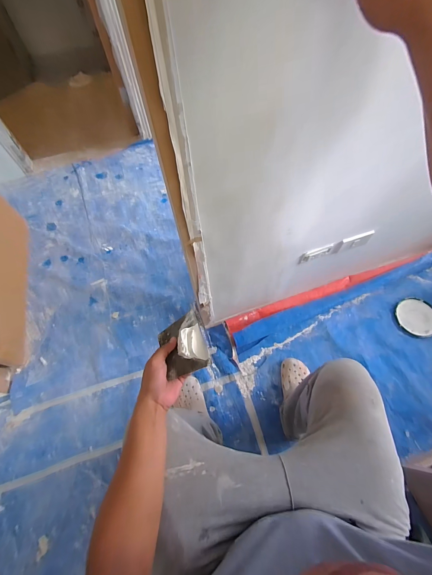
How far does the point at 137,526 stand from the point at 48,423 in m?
0.75

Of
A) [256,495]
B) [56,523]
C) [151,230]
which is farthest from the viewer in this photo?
[151,230]

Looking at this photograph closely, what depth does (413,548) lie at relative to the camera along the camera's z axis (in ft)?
0.81

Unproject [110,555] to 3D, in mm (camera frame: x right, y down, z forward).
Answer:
(-137, 348, 338)

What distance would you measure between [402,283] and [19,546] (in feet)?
5.42

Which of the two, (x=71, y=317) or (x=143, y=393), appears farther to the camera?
(x=71, y=317)

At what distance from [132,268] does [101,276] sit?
0.15m

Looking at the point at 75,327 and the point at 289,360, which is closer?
the point at 289,360

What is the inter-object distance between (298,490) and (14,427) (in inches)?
39.20

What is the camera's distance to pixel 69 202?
57.41 inches

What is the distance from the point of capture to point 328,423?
49.3cm

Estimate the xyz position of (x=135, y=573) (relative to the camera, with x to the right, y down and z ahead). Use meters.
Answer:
(-0.108, 0.386, 0.351)

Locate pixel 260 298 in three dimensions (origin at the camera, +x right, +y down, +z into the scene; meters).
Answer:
(0.178, 0.042, 1.040)

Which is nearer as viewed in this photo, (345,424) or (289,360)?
(345,424)

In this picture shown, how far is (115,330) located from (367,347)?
1031 mm

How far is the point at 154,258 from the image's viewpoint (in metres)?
1.27

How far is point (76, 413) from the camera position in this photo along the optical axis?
3.134ft

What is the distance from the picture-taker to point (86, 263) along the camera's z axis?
4.116 feet

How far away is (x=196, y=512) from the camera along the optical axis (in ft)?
1.40

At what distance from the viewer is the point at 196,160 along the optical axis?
427 mm

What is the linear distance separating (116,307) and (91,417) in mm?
439

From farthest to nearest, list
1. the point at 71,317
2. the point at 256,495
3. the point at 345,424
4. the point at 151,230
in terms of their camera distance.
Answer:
the point at 151,230, the point at 71,317, the point at 345,424, the point at 256,495

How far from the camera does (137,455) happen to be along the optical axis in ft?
1.38
